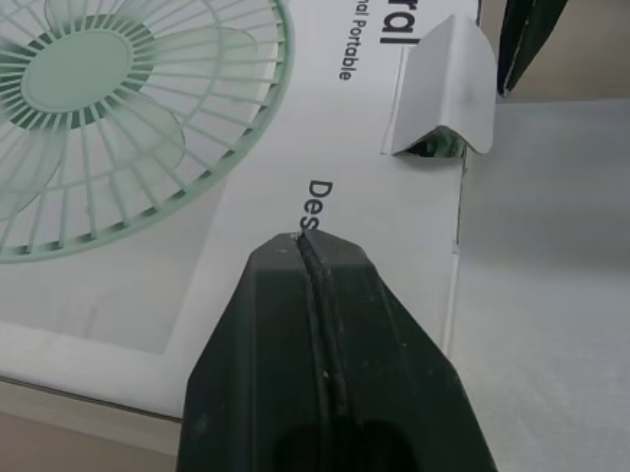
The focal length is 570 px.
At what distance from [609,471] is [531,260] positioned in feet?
0.212

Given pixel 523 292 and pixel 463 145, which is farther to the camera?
pixel 523 292

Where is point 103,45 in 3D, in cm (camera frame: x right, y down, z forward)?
(-5.5, -5.0, 14.4)

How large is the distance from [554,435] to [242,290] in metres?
0.122

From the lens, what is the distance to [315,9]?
144 millimetres

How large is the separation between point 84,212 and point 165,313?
3.2 centimetres

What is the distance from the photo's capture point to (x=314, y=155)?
121mm

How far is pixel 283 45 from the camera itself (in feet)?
0.456

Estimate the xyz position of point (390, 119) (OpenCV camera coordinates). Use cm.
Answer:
(1.6, -2.5, 12.4)

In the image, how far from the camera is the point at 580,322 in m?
0.178

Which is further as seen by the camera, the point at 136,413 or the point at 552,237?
the point at 552,237

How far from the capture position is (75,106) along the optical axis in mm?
134

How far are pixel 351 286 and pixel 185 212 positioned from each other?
0.176 feet

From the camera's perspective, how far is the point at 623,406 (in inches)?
6.48

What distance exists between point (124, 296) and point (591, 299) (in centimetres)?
14.2

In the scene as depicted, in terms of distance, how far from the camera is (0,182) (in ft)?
0.412

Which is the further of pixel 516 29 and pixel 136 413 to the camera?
pixel 516 29

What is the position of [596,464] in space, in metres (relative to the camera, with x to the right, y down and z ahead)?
(0.074, 0.060, 0.158)

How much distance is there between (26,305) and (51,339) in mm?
10

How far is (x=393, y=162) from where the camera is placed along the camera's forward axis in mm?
118

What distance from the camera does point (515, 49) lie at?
0.189 metres
